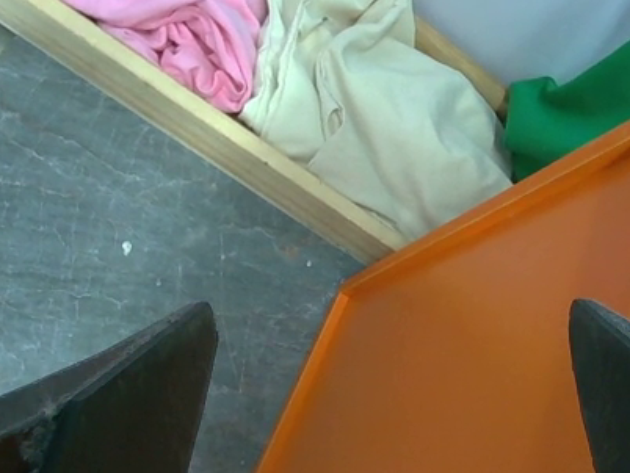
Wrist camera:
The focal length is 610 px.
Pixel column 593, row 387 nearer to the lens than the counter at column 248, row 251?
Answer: Yes
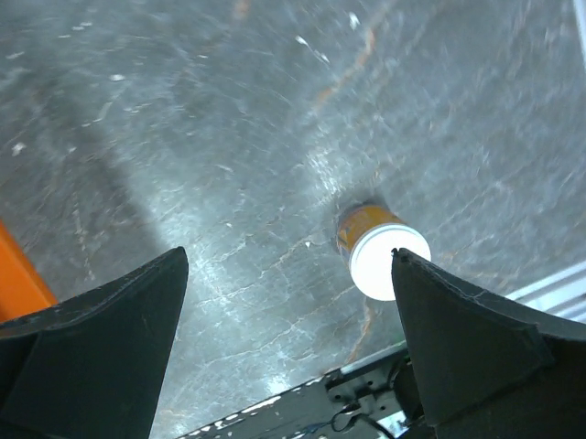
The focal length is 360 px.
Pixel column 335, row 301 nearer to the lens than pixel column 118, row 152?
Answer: No
